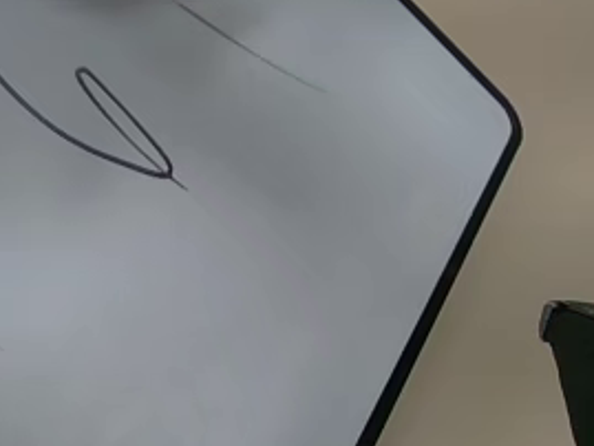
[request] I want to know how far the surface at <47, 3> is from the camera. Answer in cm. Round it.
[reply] 23
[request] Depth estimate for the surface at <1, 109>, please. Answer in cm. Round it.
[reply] 21
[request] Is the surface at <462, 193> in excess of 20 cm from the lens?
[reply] yes
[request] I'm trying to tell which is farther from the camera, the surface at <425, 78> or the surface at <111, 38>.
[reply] surface at <425, 78>
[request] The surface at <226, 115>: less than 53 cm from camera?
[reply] yes
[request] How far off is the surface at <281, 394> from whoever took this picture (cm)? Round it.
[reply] 23
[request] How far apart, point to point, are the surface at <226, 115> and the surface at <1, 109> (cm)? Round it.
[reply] 7
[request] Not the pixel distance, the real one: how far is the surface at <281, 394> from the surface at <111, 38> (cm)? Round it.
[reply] 11
